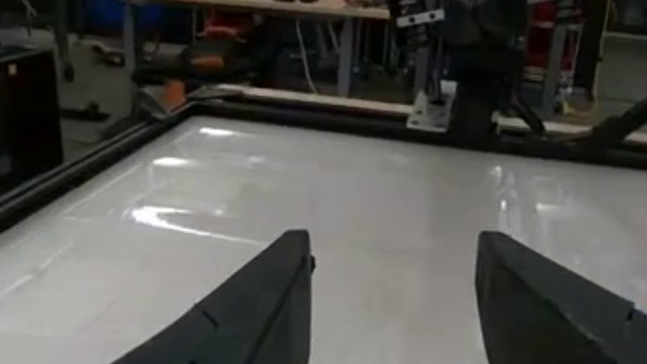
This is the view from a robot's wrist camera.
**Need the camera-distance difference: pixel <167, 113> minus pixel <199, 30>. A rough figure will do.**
approx. -2.68 metres

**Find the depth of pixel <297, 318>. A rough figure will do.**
approx. 0.08 metres

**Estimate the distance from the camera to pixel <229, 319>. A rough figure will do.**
approx. 0.07 metres

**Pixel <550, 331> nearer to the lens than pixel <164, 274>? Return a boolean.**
true

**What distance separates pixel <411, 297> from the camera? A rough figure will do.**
approx. 0.44 metres

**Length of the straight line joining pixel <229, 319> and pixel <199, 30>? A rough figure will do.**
approx. 3.56 metres

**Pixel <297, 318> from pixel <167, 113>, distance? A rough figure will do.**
approx. 0.73 metres

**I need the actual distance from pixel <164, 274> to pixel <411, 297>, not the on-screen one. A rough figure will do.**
approx. 0.18 metres

